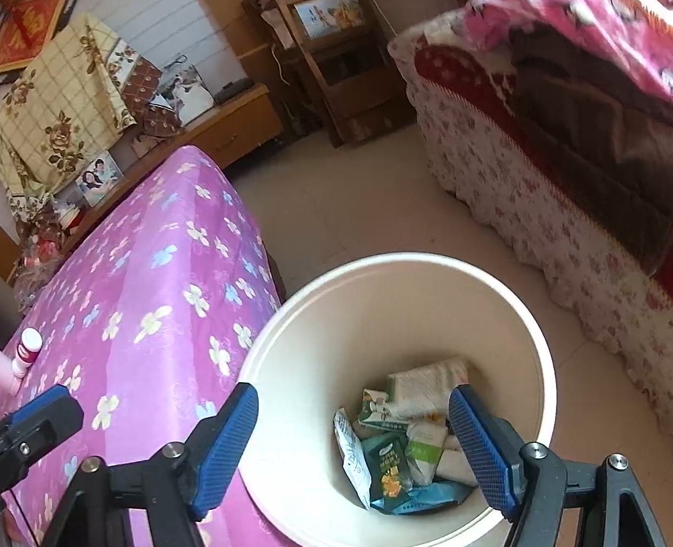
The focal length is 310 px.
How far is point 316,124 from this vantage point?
1588 millimetres

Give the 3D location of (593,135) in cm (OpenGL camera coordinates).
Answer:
(27.5, 16.1, -23.0)

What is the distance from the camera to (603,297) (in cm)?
36.0

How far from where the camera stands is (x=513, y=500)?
0.177ft

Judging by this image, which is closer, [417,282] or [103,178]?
[417,282]

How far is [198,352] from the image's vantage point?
0.241m

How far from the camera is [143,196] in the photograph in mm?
566

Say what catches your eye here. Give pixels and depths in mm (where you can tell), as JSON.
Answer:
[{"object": "white bucket", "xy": [523, 330], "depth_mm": 204}, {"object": "sofa", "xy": [574, 228], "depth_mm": 360}, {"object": "small white-capped bottle", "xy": [27, 345]}, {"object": "purple flowered tablecloth", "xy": [142, 299], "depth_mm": 274}]

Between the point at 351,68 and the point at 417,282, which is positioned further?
the point at 351,68

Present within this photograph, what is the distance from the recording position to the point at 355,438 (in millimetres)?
366

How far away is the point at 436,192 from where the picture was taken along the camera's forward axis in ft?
2.970

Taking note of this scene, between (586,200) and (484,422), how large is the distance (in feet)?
1.123

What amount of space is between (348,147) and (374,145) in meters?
0.134

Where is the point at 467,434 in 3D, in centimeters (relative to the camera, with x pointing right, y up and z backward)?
(4.5, -5.5, -9.1)

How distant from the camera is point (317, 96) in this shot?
117.0cm

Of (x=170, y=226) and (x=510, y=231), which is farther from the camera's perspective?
(x=510, y=231)

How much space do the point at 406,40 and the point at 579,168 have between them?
47.7 centimetres
